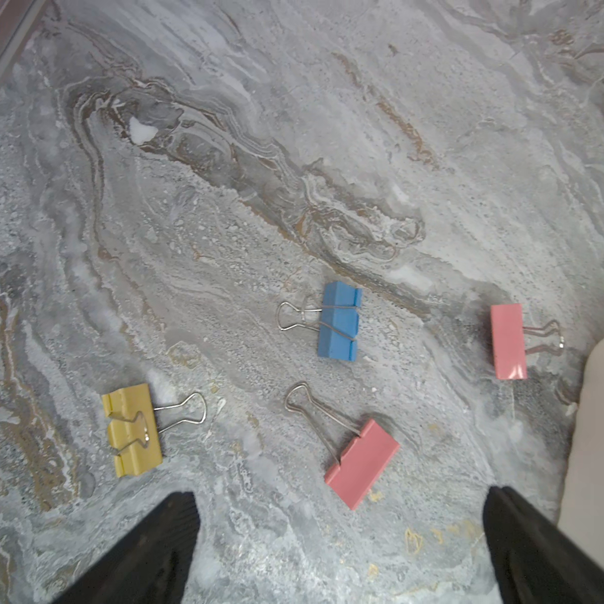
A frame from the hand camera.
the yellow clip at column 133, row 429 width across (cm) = 3.1
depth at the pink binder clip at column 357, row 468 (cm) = 22.4
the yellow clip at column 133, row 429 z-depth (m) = 0.208
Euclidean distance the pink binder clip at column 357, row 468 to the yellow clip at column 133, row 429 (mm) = 143
